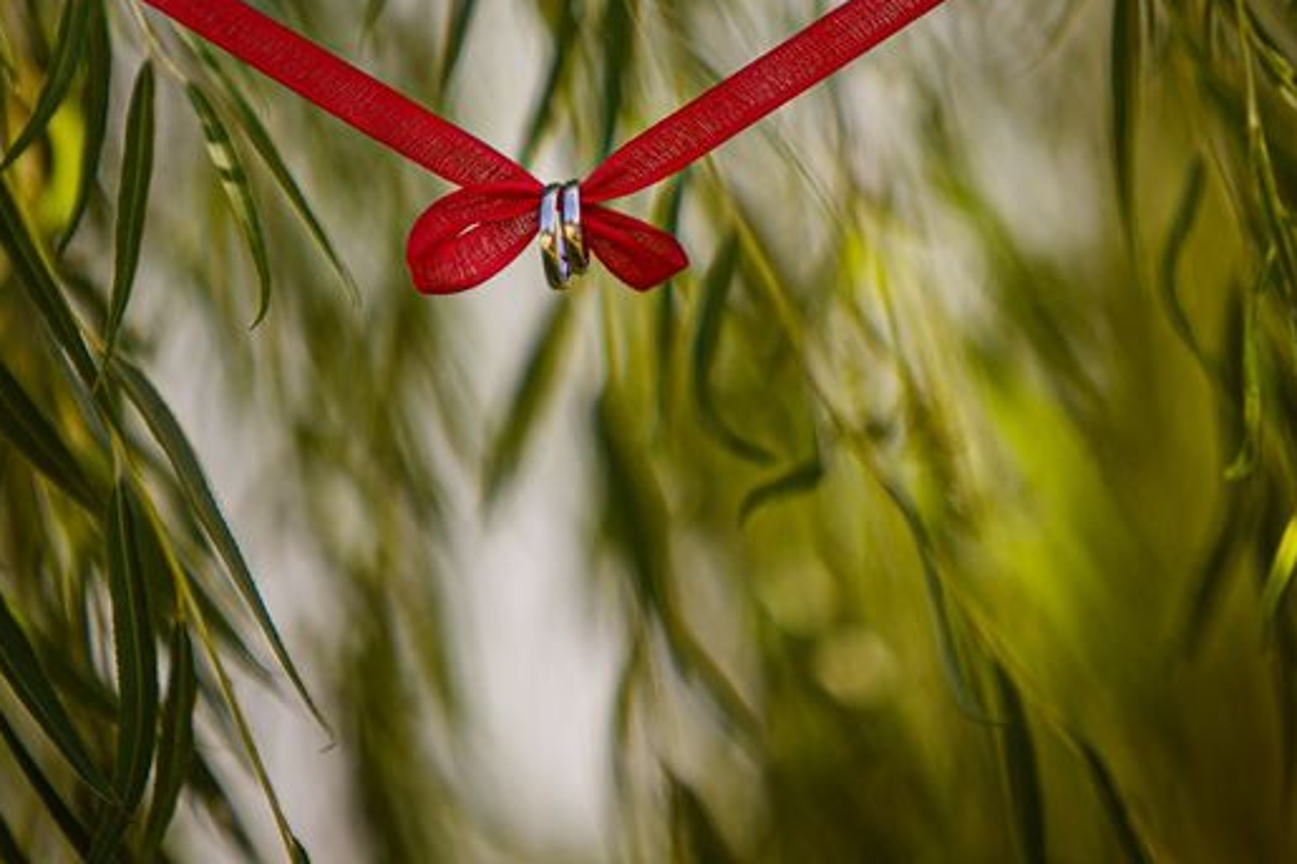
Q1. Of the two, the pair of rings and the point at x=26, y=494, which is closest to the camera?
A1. the pair of rings

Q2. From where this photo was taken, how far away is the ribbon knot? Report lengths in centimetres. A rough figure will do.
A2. 54 cm

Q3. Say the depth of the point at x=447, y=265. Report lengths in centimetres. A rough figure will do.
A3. 54 cm

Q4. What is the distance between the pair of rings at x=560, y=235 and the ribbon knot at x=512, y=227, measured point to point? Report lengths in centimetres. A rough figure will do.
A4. 2 cm

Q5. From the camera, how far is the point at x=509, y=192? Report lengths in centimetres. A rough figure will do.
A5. 53 cm

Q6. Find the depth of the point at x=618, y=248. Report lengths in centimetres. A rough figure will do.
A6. 54 cm

